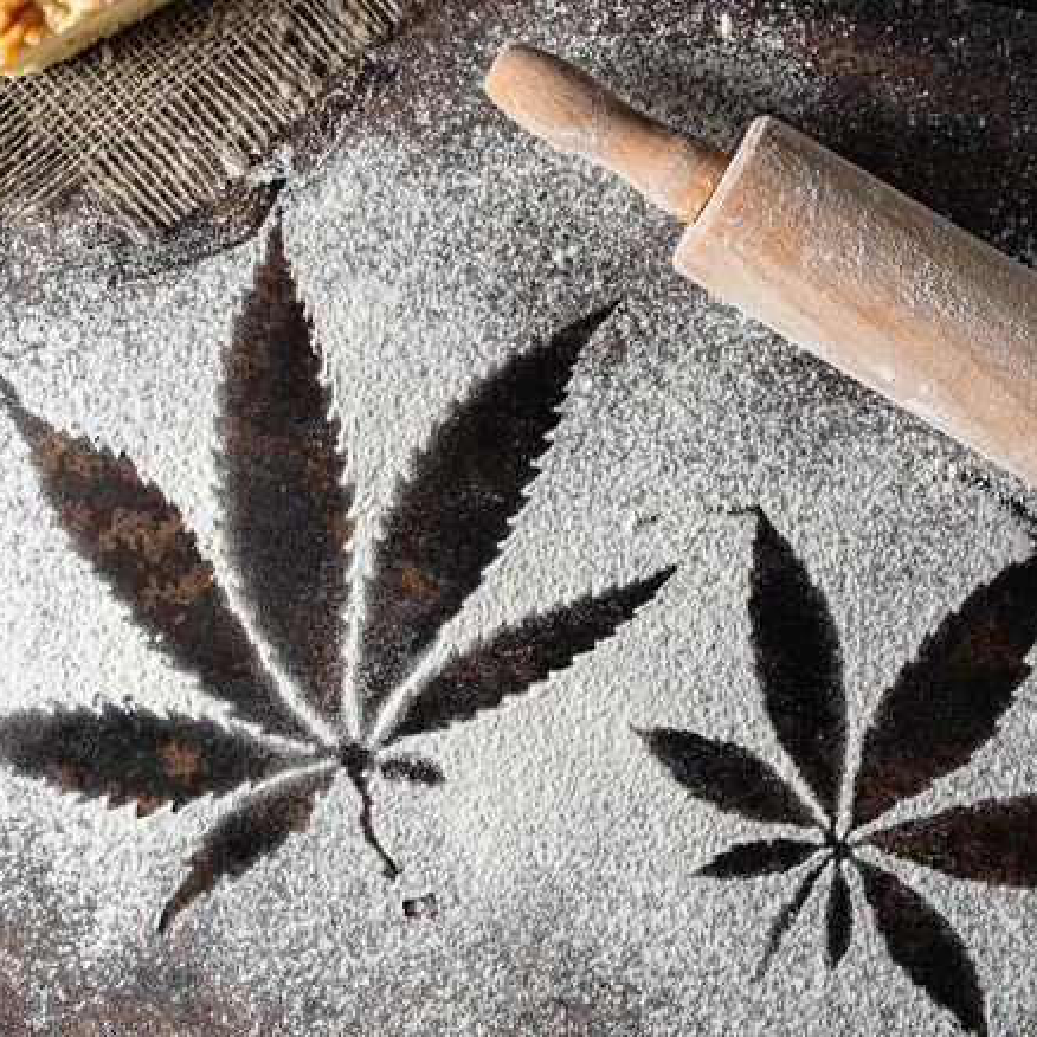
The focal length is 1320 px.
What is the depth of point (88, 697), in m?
0.552
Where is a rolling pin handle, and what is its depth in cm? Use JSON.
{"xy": [604, 129], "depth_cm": 47.7}
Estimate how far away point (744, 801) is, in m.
0.539
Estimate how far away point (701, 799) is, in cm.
54.0
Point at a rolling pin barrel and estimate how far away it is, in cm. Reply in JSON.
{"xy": [919, 311], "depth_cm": 46.8}
